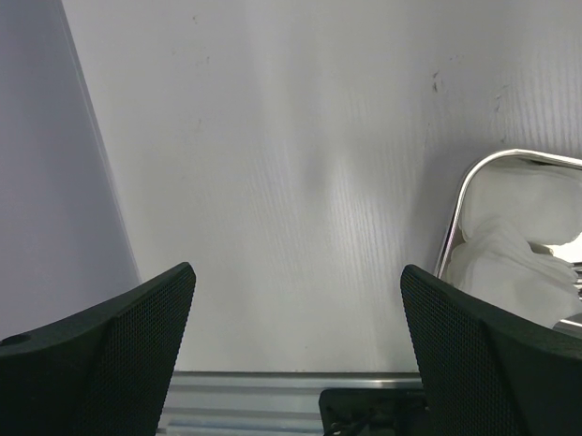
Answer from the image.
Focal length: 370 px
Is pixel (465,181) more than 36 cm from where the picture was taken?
no
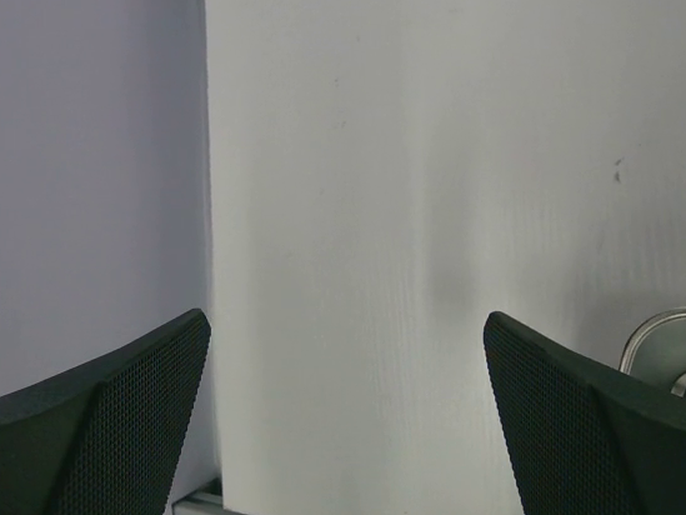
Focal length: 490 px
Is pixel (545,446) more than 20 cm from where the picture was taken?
no
